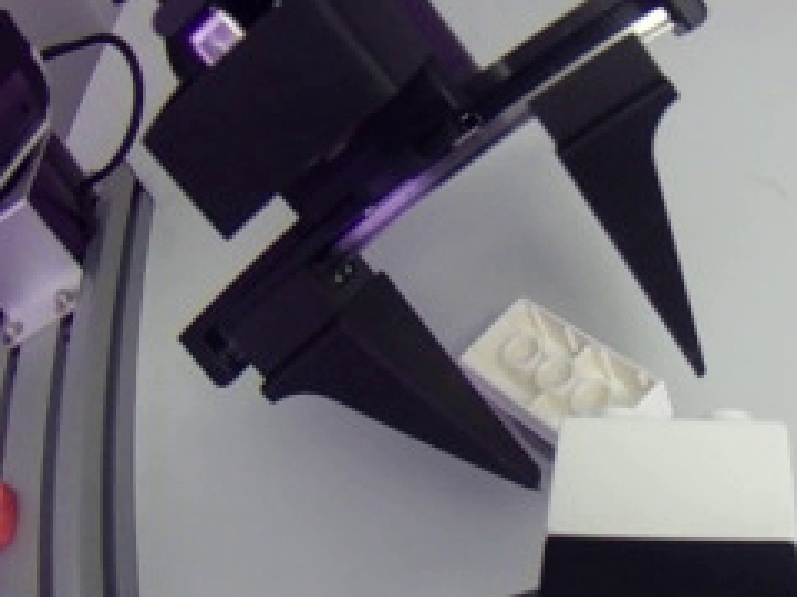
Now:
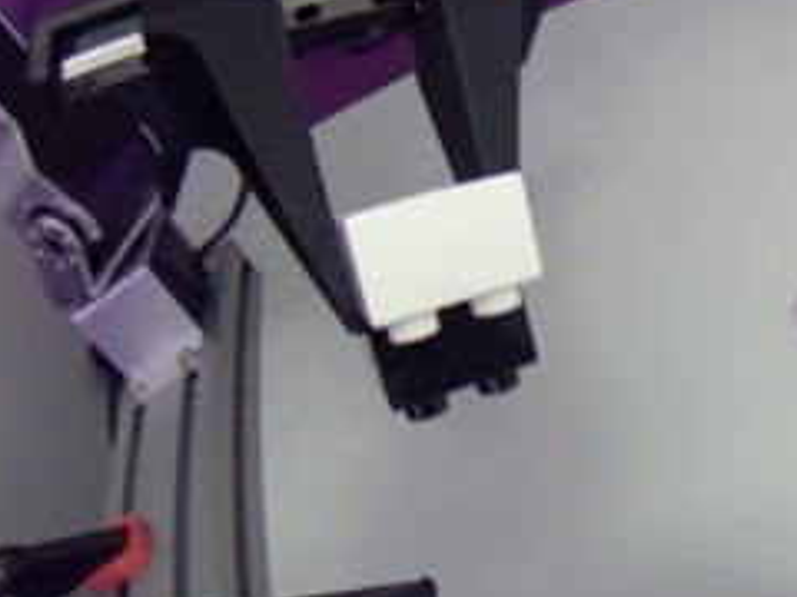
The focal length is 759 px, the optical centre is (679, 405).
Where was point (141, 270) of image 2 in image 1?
[19, 204]
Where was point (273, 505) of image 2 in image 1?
[142, 473]
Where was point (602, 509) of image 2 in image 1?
[477, 530]
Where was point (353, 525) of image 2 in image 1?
[220, 510]
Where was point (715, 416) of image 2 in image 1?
hidden
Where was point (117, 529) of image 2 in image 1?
out of view
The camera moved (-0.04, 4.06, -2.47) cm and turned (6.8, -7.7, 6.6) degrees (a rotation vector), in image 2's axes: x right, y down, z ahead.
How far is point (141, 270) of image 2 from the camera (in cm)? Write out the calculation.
Same point in image 1: (19, 204)
Lens distortion: too large to triangulate
Depth ≈ 30.7 cm
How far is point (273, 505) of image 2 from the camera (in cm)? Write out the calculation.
Same point in image 1: (142, 473)
Lens distortion: too large to triangulate
Depth ≈ 31.5 cm
